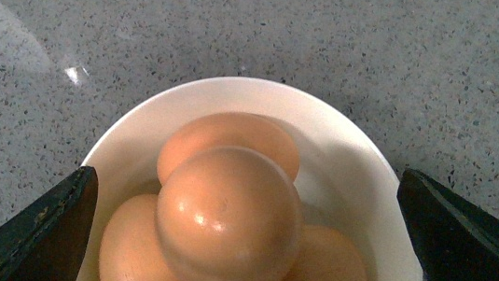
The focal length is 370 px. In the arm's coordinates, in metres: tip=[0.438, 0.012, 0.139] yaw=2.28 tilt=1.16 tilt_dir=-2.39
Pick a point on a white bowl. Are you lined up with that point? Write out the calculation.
White bowl: at (347, 184)
Where the gripper would land if lowered vertically: (241, 179)
Offset right in the image ≈ 0.039 m
Offset up in the image ≈ 0.015 m
Image right, in the arm's axes = (cos(yaw), sin(yaw)) = (cos(2.28), sin(2.28)) = (-0.651, 0.759)
Image up, in the arm's axes = (-sin(yaw), cos(yaw)) = (-0.759, -0.651)
Move = offset right × image right + offset up × image up = 0.039 × (-0.651, 0.759) + 0.015 × (-0.759, -0.651) = (-0.037, 0.020) m
New position = tip + move = (0.438, 0.012) + (-0.037, 0.020) = (0.401, 0.032) m
Distance to move = √((-0.037)² + 0.020²) = 0.042 m
Lined up (within 0.02 m)? 0.042 ≥ 0.02, so no
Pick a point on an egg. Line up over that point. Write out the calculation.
Egg: at (228, 219)
Where the gripper would land if lowered vertically: (241, 179)
Offset right in the image ≈ -0.003 m
Offset up in the image ≈ -0.013 m
Image right, in the arm's axes = (cos(yaw), sin(yaw)) = (cos(2.28), sin(2.28)) = (-0.651, 0.759)
Image up, in the arm's axes = (-sin(yaw), cos(yaw)) = (-0.759, -0.651)
Move = offset right × image right + offset up × image up = -0.003 × (-0.651, 0.759) + (-0.013) × (-0.759, -0.651) = (0.012, 0.006) m
New position = tip + move = (0.438, 0.012) + (0.012, 0.006) = (0.450, 0.018) m
Distance to move = √(0.012² + 0.006²) = 0.013 m
Lined up already (within 0.02 m)? 0.013 < 0.02, so yes
